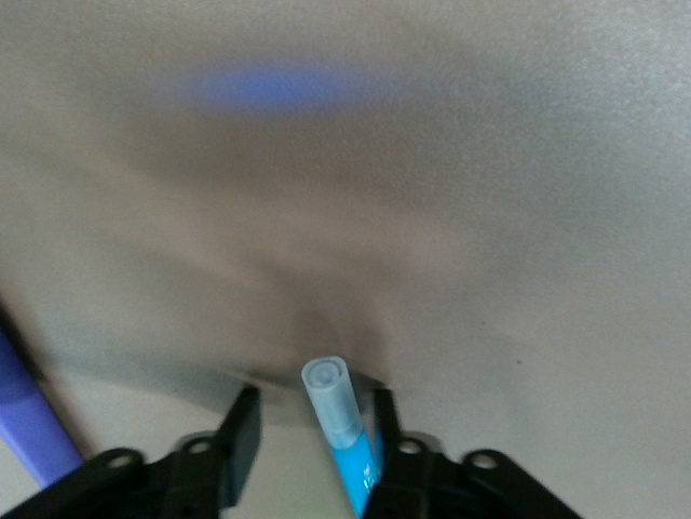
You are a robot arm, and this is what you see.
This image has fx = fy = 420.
> For this photo, is the spot at (451, 125) or the spot at (257, 420) closer to the camera?
A. the spot at (257, 420)
B. the spot at (451, 125)
B.
> For this photo, is the spot at (307, 427) or the spot at (337, 403) closer to the camera?
A. the spot at (337, 403)
B. the spot at (307, 427)
A.
> For this photo, is the spot at (83, 461) or the spot at (379, 356) closer to the camera?
A. the spot at (379, 356)
B. the spot at (83, 461)
A.
> How far into the scene is the spot at (533, 483), counting from the camera?
A. 6.1 cm
B. 10.0 cm
C. 16.3 cm
D. 3.7 cm
B.
